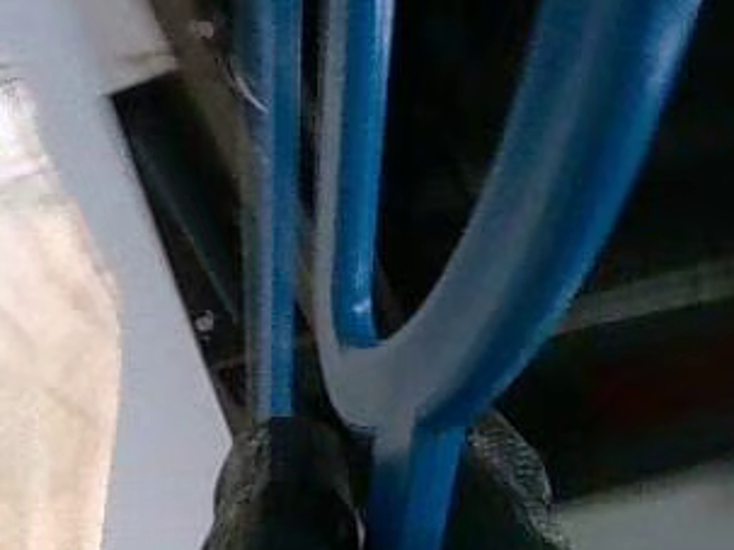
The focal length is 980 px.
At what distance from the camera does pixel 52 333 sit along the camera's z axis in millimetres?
394

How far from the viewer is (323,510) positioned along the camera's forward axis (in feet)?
0.241

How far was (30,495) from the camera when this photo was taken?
13.45 inches

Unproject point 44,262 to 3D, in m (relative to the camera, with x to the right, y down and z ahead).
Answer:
(-0.137, -0.005, 0.405)

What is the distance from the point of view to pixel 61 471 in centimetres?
36.8

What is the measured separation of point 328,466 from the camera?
7.9 cm

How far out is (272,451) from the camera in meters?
0.082

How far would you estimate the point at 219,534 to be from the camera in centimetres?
7.4

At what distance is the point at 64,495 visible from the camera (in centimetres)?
36.2

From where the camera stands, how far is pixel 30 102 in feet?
1.676
